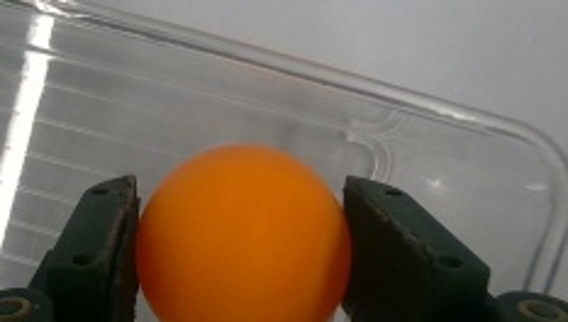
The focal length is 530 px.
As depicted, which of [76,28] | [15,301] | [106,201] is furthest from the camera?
[76,28]

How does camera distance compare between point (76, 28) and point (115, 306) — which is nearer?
point (115, 306)

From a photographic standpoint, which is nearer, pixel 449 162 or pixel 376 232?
pixel 376 232

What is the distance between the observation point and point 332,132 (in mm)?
156

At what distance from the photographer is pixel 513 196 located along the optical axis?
0.537ft

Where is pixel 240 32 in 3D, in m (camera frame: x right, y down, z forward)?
(-0.013, -0.036, 0.151)

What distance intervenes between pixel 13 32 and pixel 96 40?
0.080 feet

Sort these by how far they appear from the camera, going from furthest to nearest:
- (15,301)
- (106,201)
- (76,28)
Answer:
(76,28) > (106,201) > (15,301)

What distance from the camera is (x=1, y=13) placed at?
0.468 ft

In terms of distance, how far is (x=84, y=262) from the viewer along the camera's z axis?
7.0 cm

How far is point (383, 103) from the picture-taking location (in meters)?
0.157

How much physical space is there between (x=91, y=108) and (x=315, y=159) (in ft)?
0.217

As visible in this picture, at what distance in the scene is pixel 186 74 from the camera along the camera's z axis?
15.0 cm

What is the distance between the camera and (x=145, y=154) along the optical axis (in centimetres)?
15.0

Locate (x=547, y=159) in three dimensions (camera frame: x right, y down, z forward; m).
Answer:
(0.073, 0.000, 0.164)

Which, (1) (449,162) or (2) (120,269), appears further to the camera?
(1) (449,162)

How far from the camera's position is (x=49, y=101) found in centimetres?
14.5

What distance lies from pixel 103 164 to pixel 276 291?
0.093m

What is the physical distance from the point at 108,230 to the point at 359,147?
0.309 feet

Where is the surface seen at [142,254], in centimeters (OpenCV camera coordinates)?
(-2.3, 1.6, 8.5)

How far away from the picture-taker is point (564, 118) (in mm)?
163

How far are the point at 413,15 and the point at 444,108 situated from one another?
27mm

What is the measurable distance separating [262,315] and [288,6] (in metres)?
0.102
